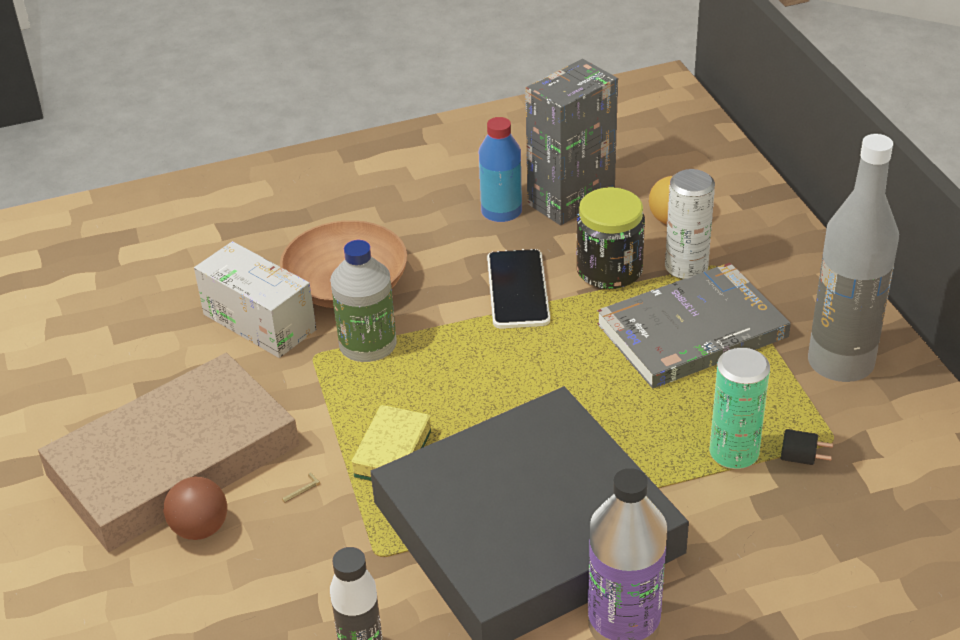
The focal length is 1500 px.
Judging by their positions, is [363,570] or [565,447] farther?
[565,447]

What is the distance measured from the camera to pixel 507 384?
1.708 m

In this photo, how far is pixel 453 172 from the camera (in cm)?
202.9

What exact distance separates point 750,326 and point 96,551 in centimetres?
77.1

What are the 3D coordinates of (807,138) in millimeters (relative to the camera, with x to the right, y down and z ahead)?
(431, -239, 1966)

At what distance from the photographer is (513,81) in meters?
3.817

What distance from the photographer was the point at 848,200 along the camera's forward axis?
1576 millimetres

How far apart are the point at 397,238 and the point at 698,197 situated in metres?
0.376

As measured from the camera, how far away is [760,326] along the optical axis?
1.735 metres

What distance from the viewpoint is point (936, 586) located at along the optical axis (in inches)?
58.01

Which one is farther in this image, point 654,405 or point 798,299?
point 798,299

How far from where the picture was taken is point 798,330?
5.787 feet

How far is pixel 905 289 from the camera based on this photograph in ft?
5.966

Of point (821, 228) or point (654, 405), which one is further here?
point (821, 228)

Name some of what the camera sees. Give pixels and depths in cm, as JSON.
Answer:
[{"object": "ball", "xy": [195, 508], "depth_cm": 151.1}, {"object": "bottle", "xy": [363, 305], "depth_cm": 168.8}]

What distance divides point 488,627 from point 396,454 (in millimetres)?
258

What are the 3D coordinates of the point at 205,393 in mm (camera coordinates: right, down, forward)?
(-304, 82, 1658)

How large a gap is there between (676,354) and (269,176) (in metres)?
0.653
